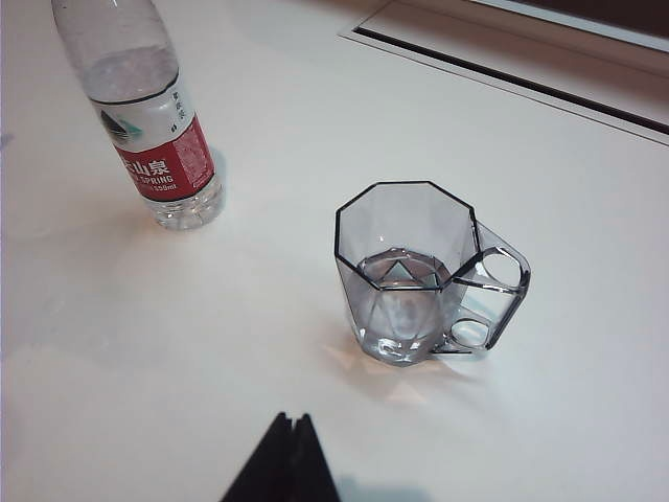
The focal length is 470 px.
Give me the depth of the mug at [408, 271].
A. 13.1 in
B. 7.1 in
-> A
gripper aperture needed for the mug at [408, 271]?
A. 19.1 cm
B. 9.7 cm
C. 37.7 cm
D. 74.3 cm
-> B
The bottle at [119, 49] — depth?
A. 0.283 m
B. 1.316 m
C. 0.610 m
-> A
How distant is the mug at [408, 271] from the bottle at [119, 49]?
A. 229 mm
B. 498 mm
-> A
